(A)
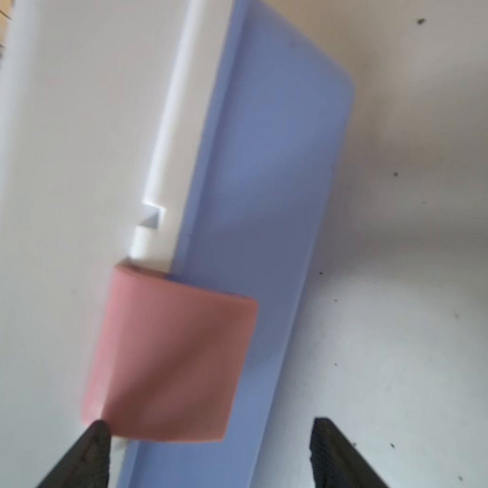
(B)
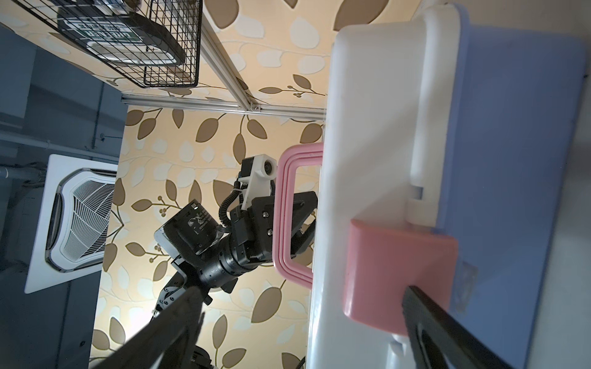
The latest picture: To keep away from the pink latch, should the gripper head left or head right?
Left
